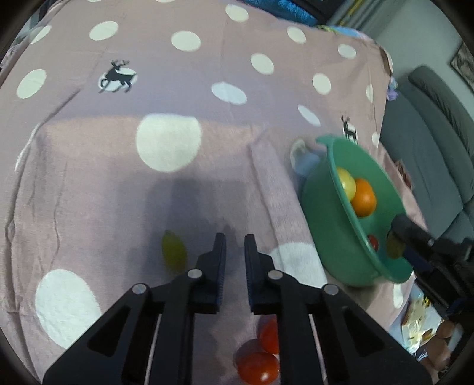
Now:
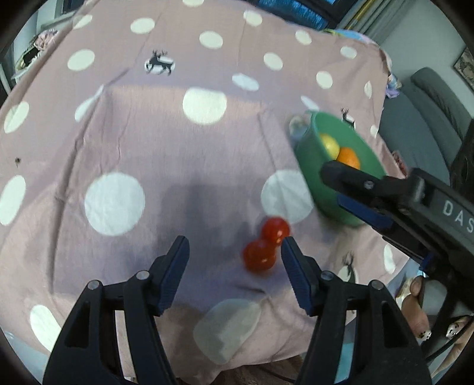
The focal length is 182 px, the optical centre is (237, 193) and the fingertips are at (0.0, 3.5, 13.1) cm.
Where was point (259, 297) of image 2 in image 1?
out of view
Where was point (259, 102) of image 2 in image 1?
[248, 125]
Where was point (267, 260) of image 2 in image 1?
[268, 376]
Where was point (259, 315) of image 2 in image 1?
out of view
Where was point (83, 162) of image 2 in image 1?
[20, 258]
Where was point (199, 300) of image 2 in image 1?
out of view
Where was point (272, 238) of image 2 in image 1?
[273, 351]
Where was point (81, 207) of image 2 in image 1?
[35, 319]
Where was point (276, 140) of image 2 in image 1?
[278, 191]
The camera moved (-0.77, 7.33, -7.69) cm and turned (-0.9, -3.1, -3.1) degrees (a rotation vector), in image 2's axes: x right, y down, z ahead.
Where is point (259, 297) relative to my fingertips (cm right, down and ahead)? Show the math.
In image 1: out of view, so can't triangulate
Depth by eye: about 12.9 cm
Right of the camera: about 1.8 cm
Down from the camera: about 8.4 cm
Offset = (right, down, depth) - fingertips = (1.8, 8.4, 12.9) - (0.0, 3.5, 13.1) = (1.8, 4.9, -0.2) cm
Would the fingertips close on that exact spot? no
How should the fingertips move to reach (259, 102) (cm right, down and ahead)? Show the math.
In image 1: (248, 125)
Lens distortion: too large to triangulate
Depth by eye: about 27.6 cm
Right of the camera: about 3.6 cm
Down from the camera: about -15.4 cm
Offset = (right, down, depth) - fingertips = (3.6, -15.4, 27.6) - (0.0, 3.5, 13.1) = (3.6, -18.9, 14.5) cm
Would the fingertips close on that exact spot? no
